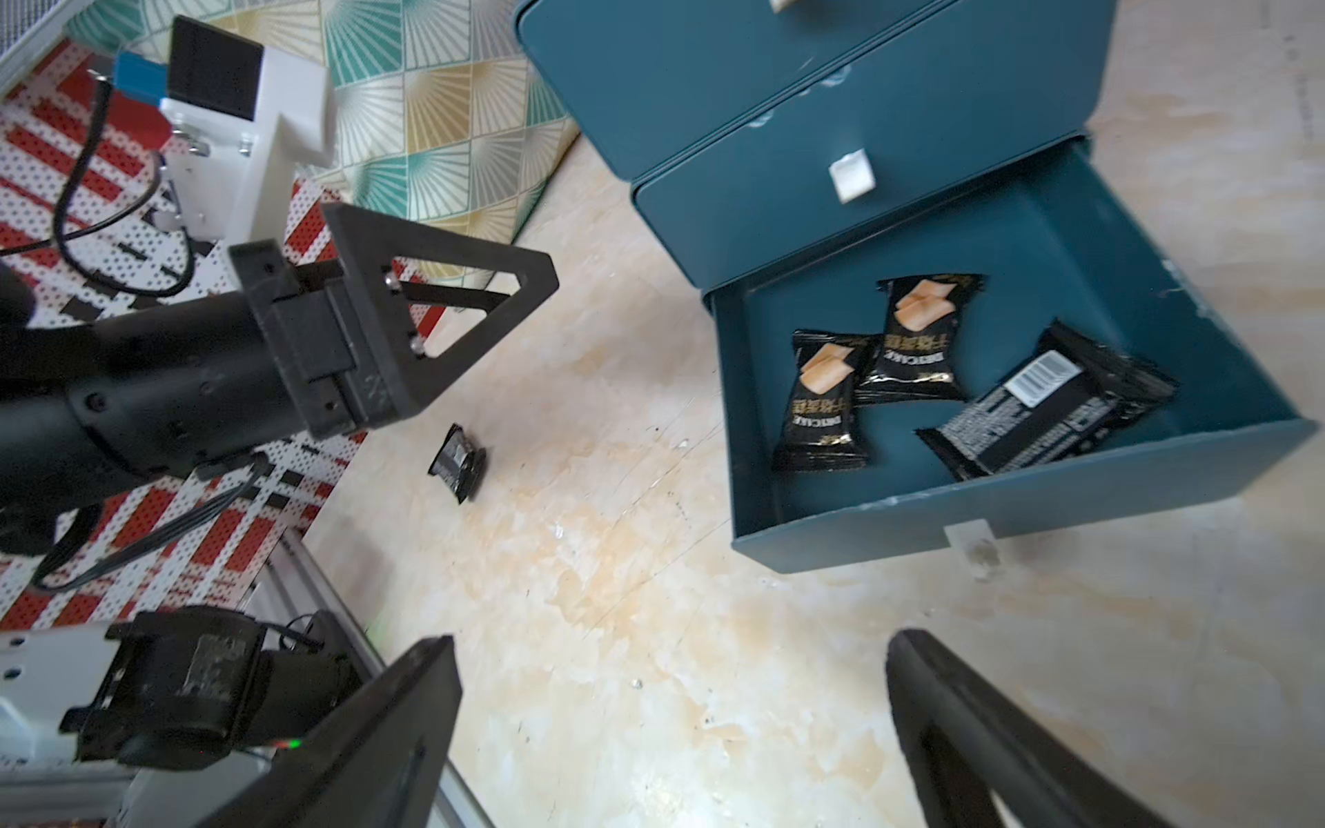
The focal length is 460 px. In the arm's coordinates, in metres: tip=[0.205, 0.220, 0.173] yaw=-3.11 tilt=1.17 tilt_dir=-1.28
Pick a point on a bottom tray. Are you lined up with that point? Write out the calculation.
Bottom tray: at (1037, 228)
Going straight down, the gripper lands at: (855, 728)
Offset right in the picture ≈ 0.153 m
Offset up in the picture ≈ 0.218 m
Picture right, in the arm's axes = (cos(yaw), sin(yaw)) = (cos(-3.11), sin(-3.11)) = (-1.000, -0.032)
Picture up, in the arm's axes = (-sin(yaw), cos(yaw)) = (0.032, -1.000)
Move = offset right * picture right + offset up * picture up = 0.153 * (-1.000, -0.032) + 0.218 * (0.032, -1.000) = (-0.146, -0.223) m
New position = tip + move = (0.205, 0.220) + (-0.146, -0.223) = (0.059, -0.003) m
Distance to move = sqrt((-0.146)^2 + (-0.223)^2) = 0.267 m
Lined up (within 0.02 m)? 0.267 >= 0.02, so no
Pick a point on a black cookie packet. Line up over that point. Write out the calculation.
Black cookie packet: at (821, 444)
Going straight down, the gripper lands at: (855, 728)
Offset right in the picture ≈ 0.015 m (as if seen from straight overhead; perspective puts the point's pixel left of the landing spot)
Offset up in the picture ≈ 0.122 m
Picture right, in the arm's axes = (cos(yaw), sin(yaw)) = (cos(-3.11), sin(-3.11)) = (-1.000, -0.032)
Picture up, in the arm's axes = (-sin(yaw), cos(yaw)) = (0.032, -1.000)
Move = offset right * picture right + offset up * picture up = 0.015 * (-1.000, -0.032) + 0.122 * (0.032, -1.000) = (-0.011, -0.122) m
New position = tip + move = (0.205, 0.220) + (-0.011, -0.122) = (0.194, 0.098) m
Distance to move = sqrt((-0.011)^2 + (-0.122)^2) = 0.122 m
Lined up to begin with (within 0.02 m)? 0.122 >= 0.02, so no
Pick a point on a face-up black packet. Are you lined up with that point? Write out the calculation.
Face-up black packet: at (908, 372)
Going straight down, the gripper lands at: (855, 728)
Offset right in the picture ≈ 0.067 m
Offset up in the picture ≈ 0.146 m
Picture right, in the arm's axes = (cos(yaw), sin(yaw)) = (cos(-3.11), sin(-3.11)) = (-1.000, -0.032)
Picture up, in the arm's axes = (-sin(yaw), cos(yaw)) = (0.032, -1.000)
Move = offset right * picture right + offset up * picture up = 0.067 * (-1.000, -0.032) + 0.146 * (0.032, -1.000) = (-0.062, -0.148) m
New position = tip + move = (0.205, 0.220) + (-0.062, -0.148) = (0.143, 0.072) m
Distance to move = sqrt((-0.062)^2 + (-0.148)^2) = 0.160 m
Lined up (within 0.02 m)? 0.160 >= 0.02, so no
